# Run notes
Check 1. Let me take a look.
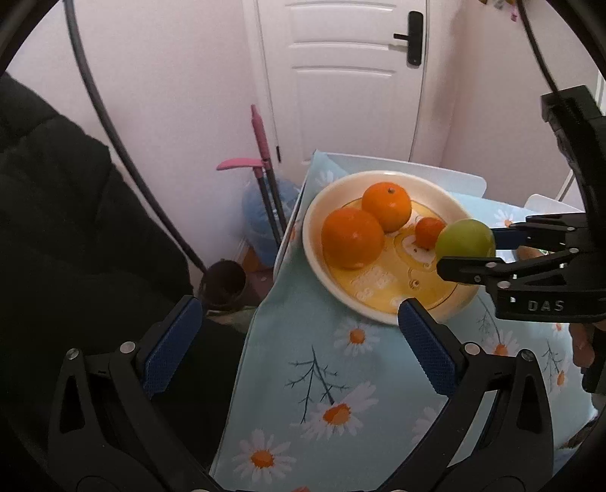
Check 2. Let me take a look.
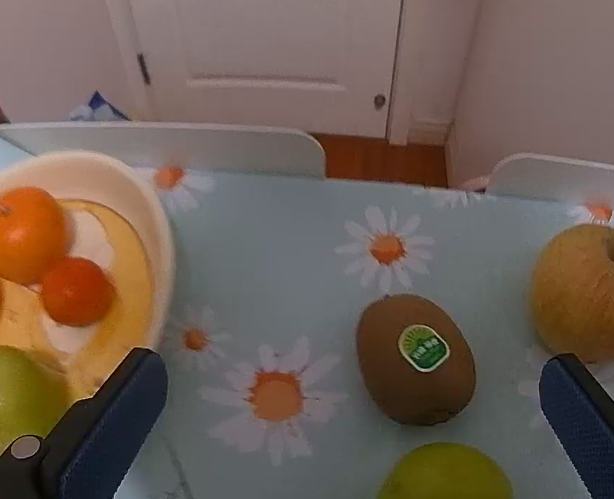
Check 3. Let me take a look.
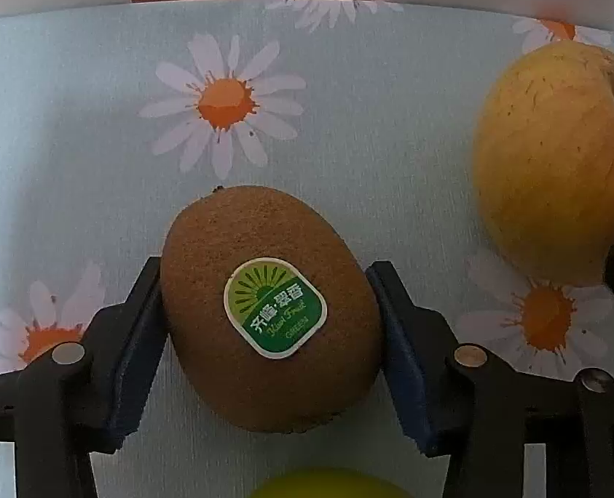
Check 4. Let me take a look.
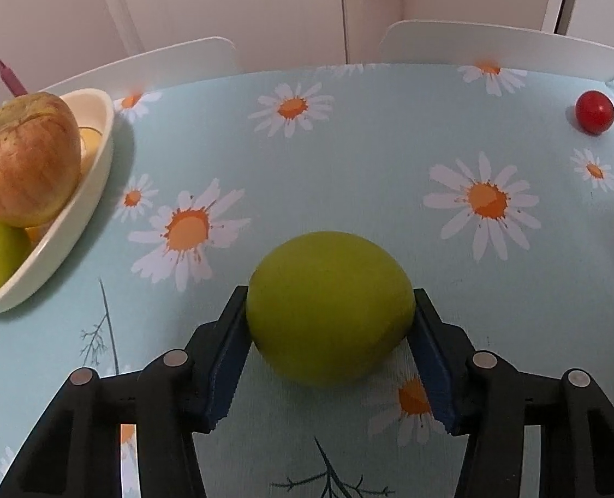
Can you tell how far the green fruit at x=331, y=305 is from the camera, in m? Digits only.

0.083

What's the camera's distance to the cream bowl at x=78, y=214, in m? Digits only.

0.149

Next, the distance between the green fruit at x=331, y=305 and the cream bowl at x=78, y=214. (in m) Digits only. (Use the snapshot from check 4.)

0.147

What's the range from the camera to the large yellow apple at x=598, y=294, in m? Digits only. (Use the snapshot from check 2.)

0.160

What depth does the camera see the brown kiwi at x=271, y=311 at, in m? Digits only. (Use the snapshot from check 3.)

0.091

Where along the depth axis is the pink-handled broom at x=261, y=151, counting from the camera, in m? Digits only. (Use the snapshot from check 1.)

0.437

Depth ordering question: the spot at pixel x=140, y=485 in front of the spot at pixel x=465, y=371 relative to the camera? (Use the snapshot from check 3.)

no

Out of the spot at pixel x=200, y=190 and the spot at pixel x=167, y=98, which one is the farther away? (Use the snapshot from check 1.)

spot at pixel x=200, y=190

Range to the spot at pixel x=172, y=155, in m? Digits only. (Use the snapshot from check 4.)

0.196

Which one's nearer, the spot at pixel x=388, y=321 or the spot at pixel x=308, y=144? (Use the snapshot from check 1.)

spot at pixel x=388, y=321

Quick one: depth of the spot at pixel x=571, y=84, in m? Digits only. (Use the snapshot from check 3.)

0.088

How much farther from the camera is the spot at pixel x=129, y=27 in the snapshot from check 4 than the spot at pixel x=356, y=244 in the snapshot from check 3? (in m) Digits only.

0.756

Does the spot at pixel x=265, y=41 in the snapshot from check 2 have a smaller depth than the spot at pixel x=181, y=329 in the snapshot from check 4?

no

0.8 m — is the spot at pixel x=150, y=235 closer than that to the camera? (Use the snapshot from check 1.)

yes

